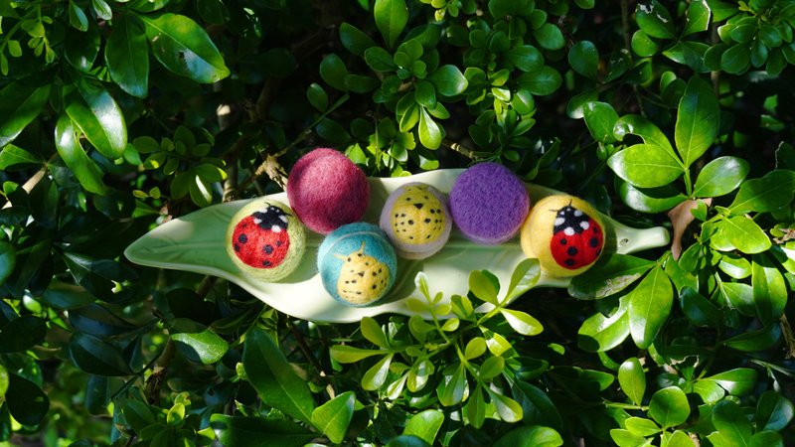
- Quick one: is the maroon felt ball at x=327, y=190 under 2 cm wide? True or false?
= False
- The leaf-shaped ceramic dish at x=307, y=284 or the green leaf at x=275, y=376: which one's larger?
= leaf-shaped ceramic dish
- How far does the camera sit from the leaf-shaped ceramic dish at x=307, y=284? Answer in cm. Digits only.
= 46.1
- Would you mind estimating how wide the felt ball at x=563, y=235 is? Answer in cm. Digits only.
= 3.2
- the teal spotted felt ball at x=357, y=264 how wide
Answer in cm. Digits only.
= 3.2
